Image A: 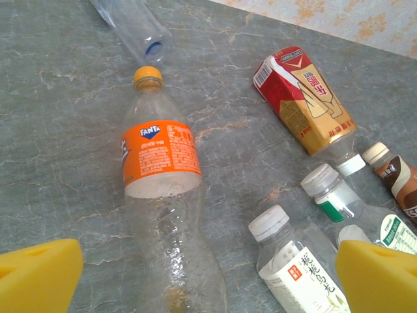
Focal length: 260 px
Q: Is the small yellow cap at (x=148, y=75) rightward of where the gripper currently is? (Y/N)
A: N
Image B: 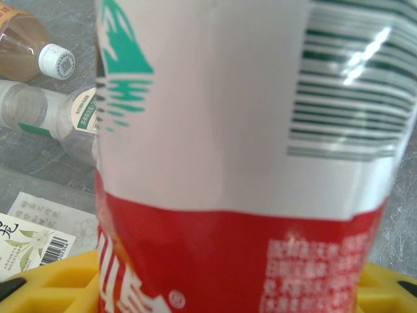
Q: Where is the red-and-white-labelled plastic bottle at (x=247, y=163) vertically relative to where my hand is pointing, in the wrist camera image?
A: I'd say 2.0 inches up.
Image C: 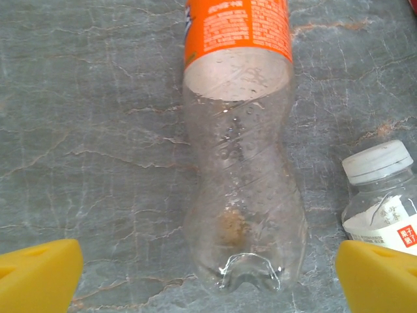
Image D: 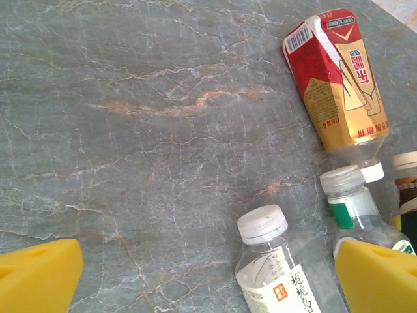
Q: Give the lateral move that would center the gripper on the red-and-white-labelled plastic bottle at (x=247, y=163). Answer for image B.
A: 0.3 inches to the right, more or less.
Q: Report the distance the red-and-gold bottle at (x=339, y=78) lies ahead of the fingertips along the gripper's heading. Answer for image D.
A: 7.6 inches forward.
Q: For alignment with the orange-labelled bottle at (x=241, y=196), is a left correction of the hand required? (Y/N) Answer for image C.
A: N
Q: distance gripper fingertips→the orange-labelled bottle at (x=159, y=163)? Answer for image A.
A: The orange-labelled bottle at (x=159, y=163) is 4.8 inches away.
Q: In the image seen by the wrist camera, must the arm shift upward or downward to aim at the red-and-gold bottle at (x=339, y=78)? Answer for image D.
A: It has to go up to point at the red-and-gold bottle at (x=339, y=78).
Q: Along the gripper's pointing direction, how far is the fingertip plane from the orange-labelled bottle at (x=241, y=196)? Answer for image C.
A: It's 1.6 inches.
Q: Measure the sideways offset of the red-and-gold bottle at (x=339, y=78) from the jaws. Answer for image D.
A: My estimate is 5.0 inches to the right.
